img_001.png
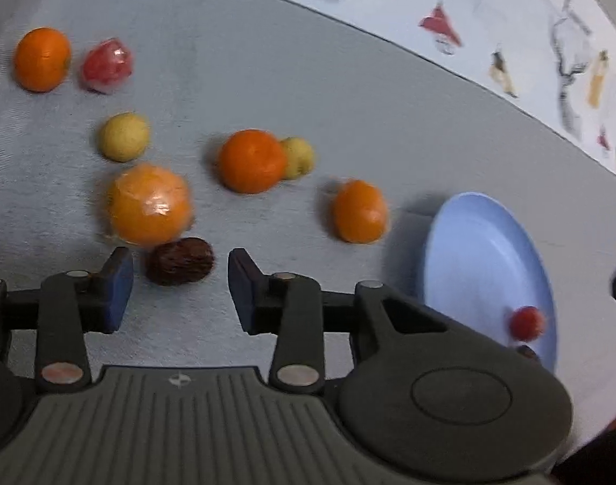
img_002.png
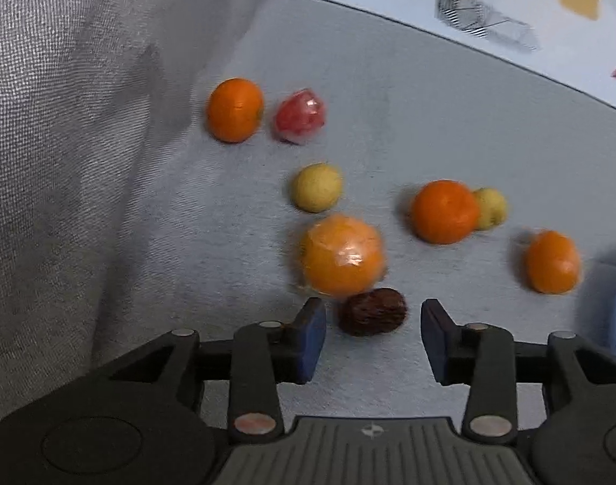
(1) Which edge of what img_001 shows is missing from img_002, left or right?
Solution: right
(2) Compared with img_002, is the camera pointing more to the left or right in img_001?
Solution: right
